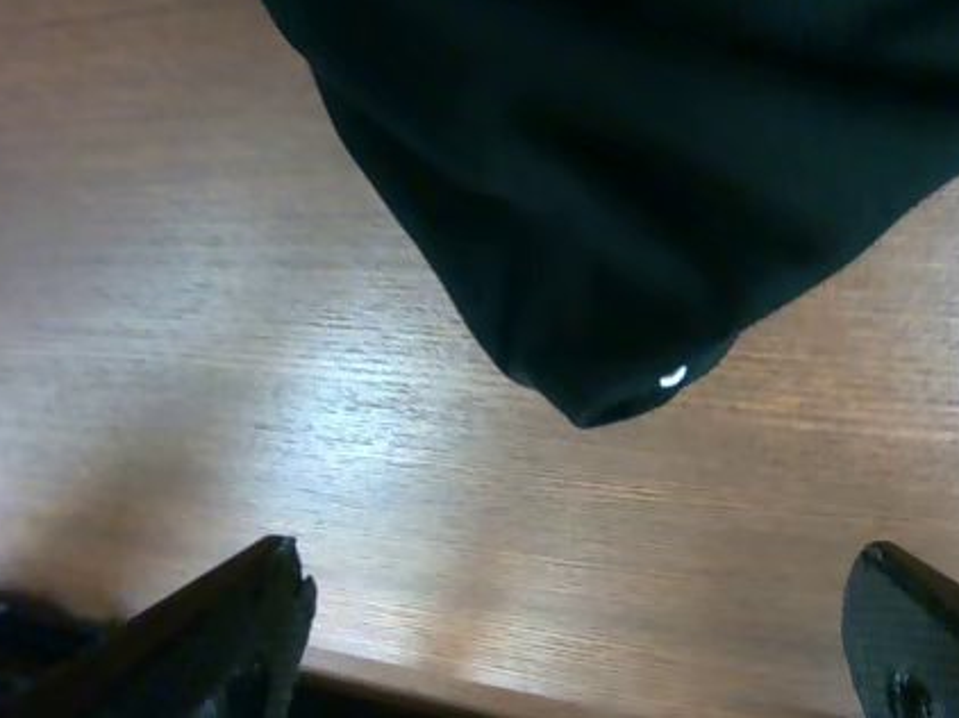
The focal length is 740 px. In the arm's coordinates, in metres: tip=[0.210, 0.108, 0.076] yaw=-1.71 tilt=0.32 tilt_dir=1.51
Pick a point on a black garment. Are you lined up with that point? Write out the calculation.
Black garment: at (660, 89)
Where the gripper would land: (671, 358)
Offset right in the picture ≈ -0.007 m
Offset up in the picture ≈ 0.050 m
Picture right, in the arm's axes = (cos(yaw), sin(yaw)) = (cos(-1.71), sin(-1.71)) = (-0.139, -0.990)
Picture up, in the arm's axes = (-sin(yaw), cos(yaw)) = (0.990, -0.139)
Move = offset right × picture right + offset up × picture up = -0.007 × (-0.139, -0.990) + 0.050 × (0.990, -0.139) = (0.050, 0.000) m
Target = tip + move = (0.210, 0.108) + (0.050, 0.000) = (0.260, 0.108) m
Length of the move = √(0.050² + 0.000²) = 0.050 m
Lined up (within 0.02 m)? 0.050 ≥ 0.02, so no
